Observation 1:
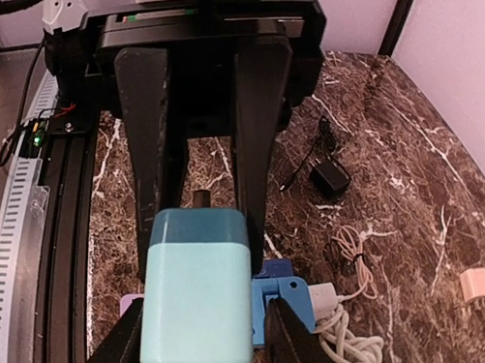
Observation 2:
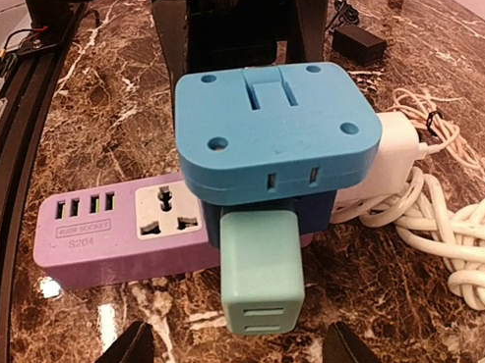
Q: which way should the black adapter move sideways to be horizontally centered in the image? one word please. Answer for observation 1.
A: Left
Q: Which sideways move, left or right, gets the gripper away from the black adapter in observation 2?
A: Left
